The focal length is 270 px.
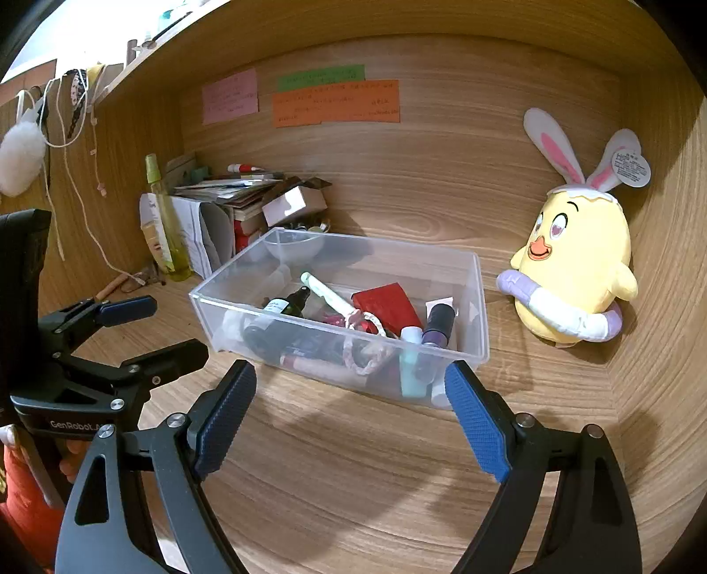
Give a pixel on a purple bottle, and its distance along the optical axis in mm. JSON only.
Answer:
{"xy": [438, 329], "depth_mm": 233}

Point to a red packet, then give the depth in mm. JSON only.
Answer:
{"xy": [387, 305], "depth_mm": 285}

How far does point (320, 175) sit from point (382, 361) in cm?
32.2

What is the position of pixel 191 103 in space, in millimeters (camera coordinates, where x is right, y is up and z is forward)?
(-325, 395, 394)

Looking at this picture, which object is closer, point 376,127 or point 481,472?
point 481,472

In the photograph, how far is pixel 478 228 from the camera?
1.145 feet

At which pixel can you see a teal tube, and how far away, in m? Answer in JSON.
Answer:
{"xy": [411, 362], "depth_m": 0.183}

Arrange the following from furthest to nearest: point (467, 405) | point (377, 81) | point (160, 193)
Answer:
point (160, 193) > point (377, 81) > point (467, 405)

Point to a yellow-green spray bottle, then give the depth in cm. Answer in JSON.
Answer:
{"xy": [170, 230], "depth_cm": 35.8}

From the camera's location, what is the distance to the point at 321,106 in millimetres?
334

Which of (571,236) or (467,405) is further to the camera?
(571,236)

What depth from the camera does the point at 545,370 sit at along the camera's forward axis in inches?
8.78

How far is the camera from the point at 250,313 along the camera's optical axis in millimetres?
209

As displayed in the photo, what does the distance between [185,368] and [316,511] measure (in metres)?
0.128

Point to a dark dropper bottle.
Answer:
(283, 309)

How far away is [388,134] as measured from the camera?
32.7 centimetres

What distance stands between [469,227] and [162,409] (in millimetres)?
437

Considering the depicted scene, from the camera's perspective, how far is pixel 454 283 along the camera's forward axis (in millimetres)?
305

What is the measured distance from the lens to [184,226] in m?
0.360

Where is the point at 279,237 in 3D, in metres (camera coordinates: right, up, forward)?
(-0.091, 0.074, 0.348)

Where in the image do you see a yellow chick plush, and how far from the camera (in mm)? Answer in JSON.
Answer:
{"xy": [575, 274], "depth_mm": 186}

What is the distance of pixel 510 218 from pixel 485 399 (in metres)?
0.327

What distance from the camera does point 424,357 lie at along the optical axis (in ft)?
0.574
